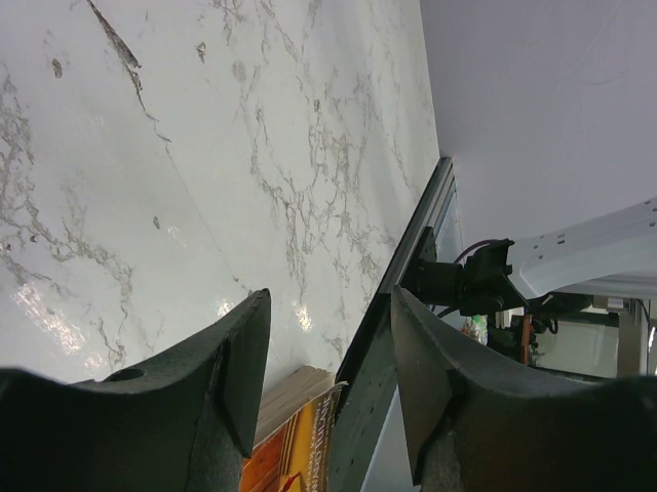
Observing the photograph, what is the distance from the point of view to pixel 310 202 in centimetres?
33.9

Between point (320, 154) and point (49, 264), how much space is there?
0.231 meters

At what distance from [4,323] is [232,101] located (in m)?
0.169

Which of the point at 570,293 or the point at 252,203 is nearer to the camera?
the point at 252,203

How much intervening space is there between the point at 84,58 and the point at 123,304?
11.2cm

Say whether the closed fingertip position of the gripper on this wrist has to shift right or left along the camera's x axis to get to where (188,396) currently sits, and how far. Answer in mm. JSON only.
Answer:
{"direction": "left", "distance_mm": 22}

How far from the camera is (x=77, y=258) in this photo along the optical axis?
17.3 centimetres

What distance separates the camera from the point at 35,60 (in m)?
0.156

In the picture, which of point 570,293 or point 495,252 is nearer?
point 495,252

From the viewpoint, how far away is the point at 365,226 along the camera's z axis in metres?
0.442

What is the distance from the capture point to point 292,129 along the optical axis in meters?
0.309

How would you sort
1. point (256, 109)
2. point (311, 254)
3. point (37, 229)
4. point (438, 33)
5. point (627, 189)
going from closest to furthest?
point (37, 229) → point (256, 109) → point (311, 254) → point (438, 33) → point (627, 189)

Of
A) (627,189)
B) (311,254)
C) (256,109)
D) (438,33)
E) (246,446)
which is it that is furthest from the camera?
(627,189)

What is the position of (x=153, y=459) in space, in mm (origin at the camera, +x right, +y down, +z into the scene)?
(-26, 31, 58)

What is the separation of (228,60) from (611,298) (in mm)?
1084

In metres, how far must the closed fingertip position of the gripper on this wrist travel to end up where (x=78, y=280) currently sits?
0.113

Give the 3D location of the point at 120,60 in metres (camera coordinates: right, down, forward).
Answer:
(-0.100, -0.087, 0.186)

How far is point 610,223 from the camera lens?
42.3 centimetres

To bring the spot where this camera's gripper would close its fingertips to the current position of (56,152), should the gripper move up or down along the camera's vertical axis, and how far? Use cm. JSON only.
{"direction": "up", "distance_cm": 5.8}

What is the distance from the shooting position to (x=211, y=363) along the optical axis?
82 mm

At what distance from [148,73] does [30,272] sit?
109 mm

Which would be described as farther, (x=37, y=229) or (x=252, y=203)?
(x=252, y=203)

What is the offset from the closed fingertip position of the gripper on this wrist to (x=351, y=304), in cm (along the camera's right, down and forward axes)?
(2.0, 4.1, 26.9)

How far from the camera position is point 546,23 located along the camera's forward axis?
57.9cm

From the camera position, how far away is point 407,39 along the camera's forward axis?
20.91 inches

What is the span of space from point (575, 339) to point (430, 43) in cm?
365.2

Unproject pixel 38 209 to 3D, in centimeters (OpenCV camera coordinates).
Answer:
(-11.8, -1.5, 15.9)
